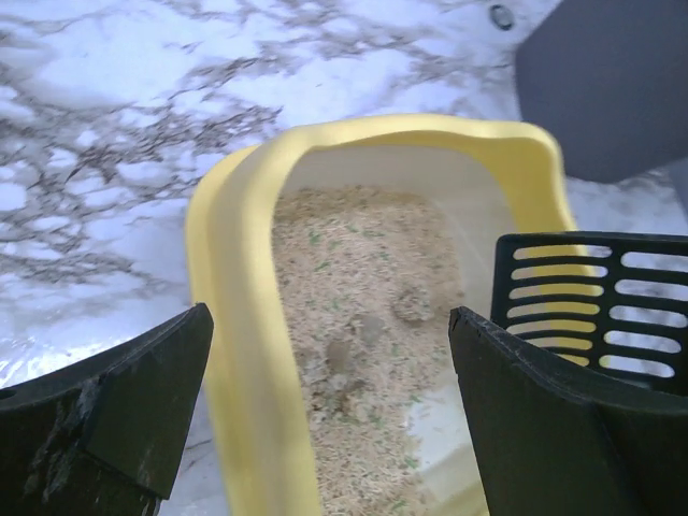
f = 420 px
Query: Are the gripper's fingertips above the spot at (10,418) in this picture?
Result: Yes.
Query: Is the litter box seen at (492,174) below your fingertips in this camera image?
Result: No.
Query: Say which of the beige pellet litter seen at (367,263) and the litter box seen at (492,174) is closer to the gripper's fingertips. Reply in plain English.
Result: The beige pellet litter is the closer one.
